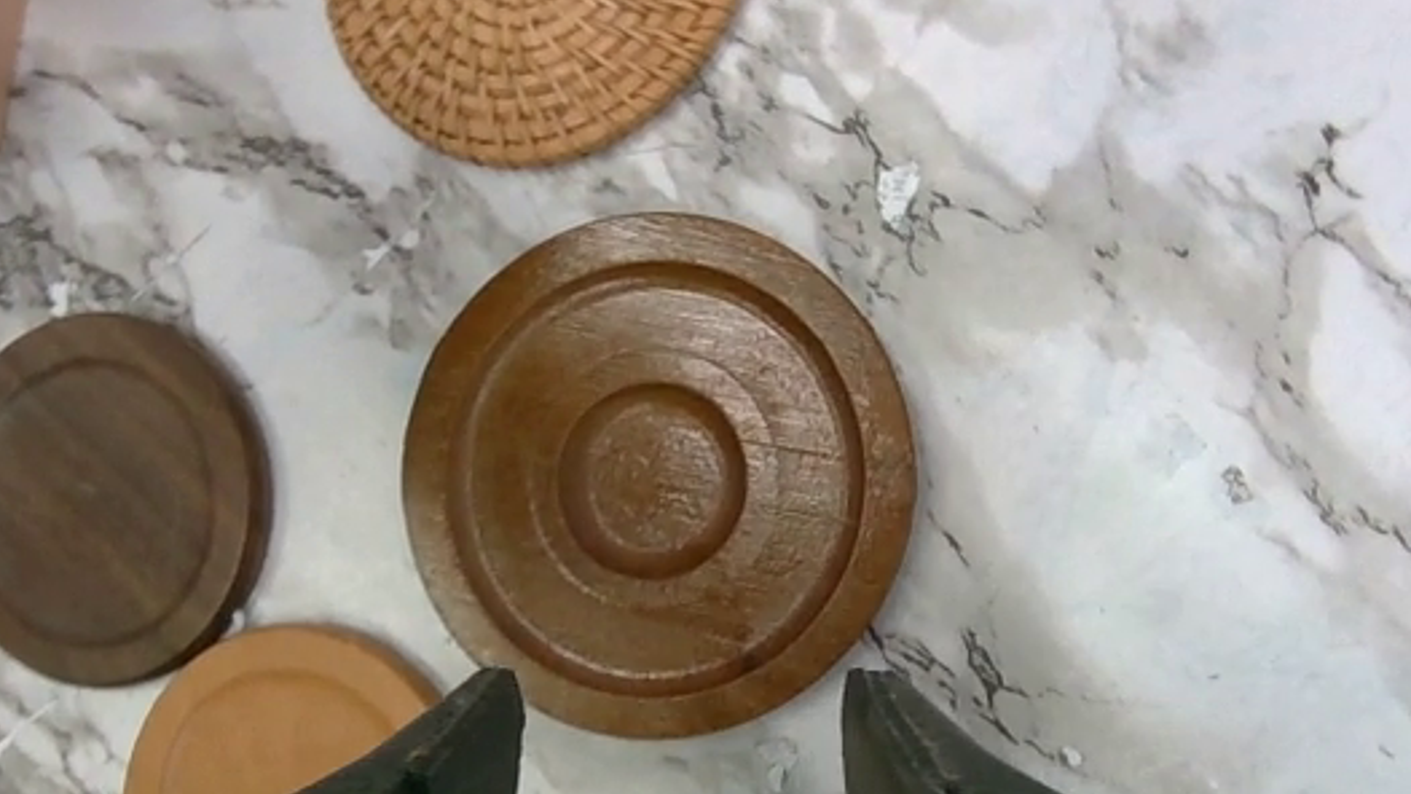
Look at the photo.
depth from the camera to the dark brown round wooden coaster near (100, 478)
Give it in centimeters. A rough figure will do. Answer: The dark brown round wooden coaster near (100, 478) sits about 25 centimeters away.
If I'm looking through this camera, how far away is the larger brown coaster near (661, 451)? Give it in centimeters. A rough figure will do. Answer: It's roughly 22 centimeters from the lens.
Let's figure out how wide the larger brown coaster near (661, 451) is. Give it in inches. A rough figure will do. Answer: Best guess: 4 inches.
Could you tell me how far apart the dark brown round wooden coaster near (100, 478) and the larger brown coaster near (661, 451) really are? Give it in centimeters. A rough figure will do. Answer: Just about 14 centimeters.
